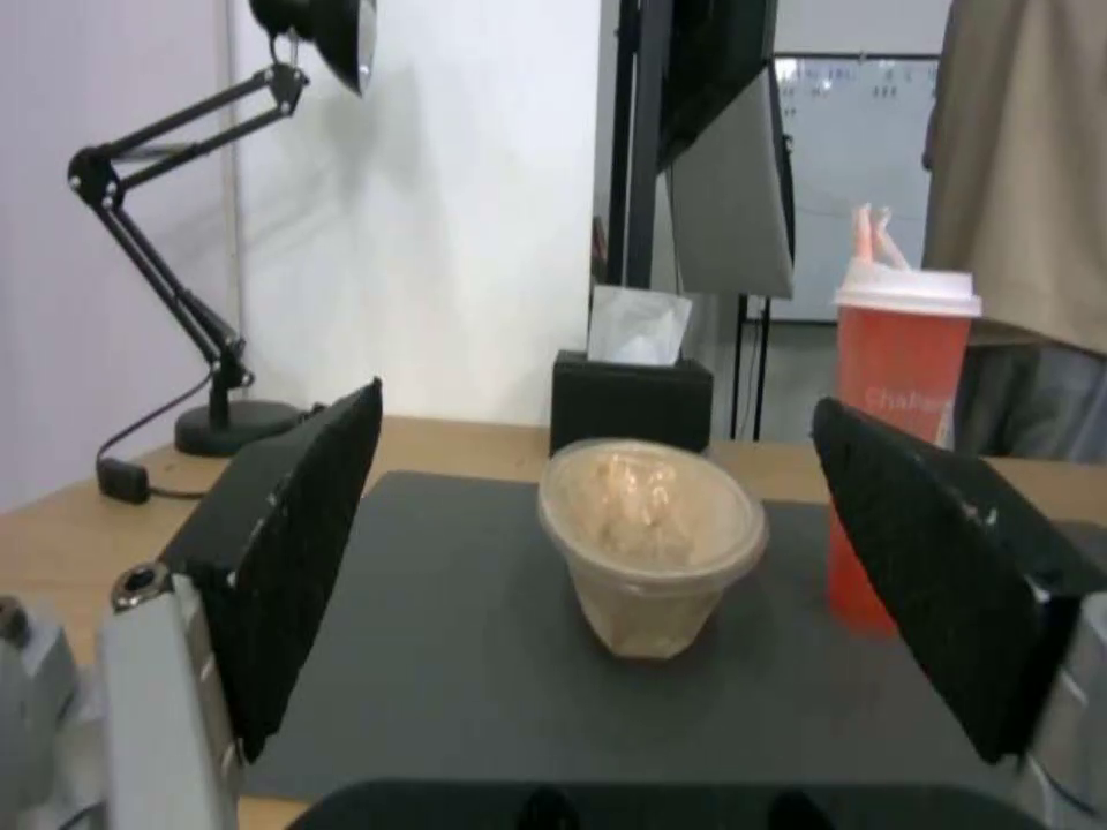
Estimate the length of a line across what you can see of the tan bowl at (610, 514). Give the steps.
True size: about 14.1 cm
Edges: (548, 465), (720, 603)
Apparent size = sqrt((720 - 548)^2 + (603 - 465)^2) = 221 px
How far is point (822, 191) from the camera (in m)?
2.544
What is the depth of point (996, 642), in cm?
7.7
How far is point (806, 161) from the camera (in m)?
2.525
